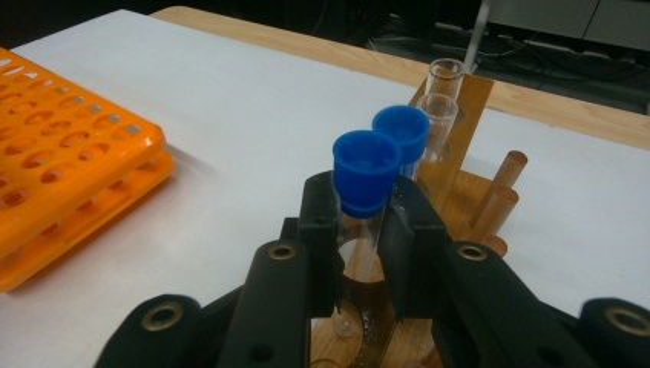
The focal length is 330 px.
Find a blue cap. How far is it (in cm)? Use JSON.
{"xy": [400, 120], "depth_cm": 8.2}
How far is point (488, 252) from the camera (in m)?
0.070
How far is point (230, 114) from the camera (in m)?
0.313
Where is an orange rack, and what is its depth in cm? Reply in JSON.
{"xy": [86, 158], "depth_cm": 20.7}
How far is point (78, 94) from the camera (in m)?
0.250
